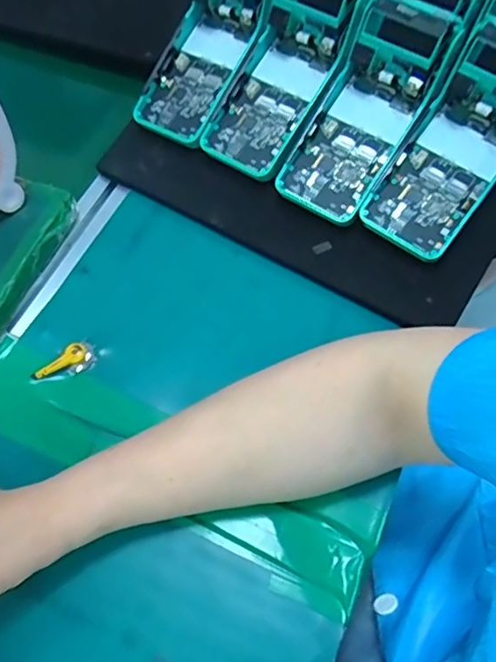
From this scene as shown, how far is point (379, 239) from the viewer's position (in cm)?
45.3

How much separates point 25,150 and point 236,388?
62.3cm

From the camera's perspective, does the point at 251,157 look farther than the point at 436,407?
Yes

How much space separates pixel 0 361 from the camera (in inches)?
16.86

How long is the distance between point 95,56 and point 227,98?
0.22 meters

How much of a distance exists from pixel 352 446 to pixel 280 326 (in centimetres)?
14.5

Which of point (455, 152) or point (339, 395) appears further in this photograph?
point (455, 152)

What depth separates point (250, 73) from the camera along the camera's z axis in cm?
50.2

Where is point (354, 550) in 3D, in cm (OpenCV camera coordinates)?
(6.9, 14.1, 35.3)

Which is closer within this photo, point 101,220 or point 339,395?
point 339,395

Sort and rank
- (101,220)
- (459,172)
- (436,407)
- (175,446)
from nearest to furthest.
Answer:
(436,407), (175,446), (459,172), (101,220)

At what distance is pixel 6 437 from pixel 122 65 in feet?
1.41

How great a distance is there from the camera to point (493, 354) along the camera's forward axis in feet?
0.97

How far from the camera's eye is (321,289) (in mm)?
453

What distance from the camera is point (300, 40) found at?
489mm

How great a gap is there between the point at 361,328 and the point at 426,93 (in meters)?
0.20

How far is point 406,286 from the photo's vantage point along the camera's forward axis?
0.43m

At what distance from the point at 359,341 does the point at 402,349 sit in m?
0.03

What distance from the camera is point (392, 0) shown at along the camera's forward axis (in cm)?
43.8

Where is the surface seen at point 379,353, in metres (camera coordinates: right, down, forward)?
(0.081, 0.014, 0.343)

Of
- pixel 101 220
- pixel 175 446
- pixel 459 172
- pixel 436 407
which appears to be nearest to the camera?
pixel 436 407

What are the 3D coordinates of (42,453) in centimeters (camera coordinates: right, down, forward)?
(-15.1, 9.1, 40.1)

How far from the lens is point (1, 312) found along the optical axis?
0.43m
